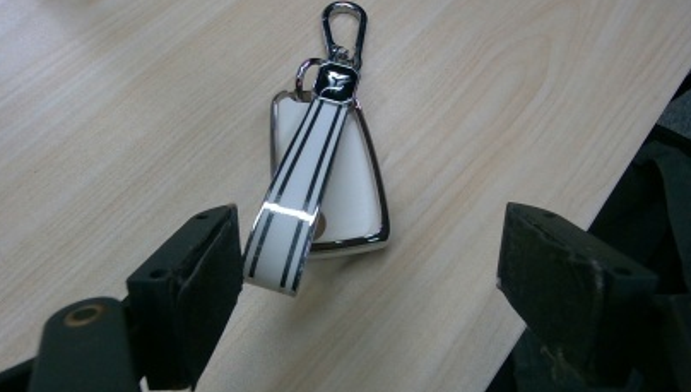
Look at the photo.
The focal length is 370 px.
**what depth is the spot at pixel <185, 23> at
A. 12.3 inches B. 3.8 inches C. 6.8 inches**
C

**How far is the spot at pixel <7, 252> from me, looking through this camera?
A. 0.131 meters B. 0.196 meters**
A

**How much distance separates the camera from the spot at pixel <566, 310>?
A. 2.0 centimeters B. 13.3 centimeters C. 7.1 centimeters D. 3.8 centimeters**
C

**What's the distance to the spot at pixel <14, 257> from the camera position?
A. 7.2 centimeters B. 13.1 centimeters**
B

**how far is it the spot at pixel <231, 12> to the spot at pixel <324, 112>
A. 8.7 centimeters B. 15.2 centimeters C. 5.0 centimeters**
A

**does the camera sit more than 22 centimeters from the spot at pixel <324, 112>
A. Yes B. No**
B

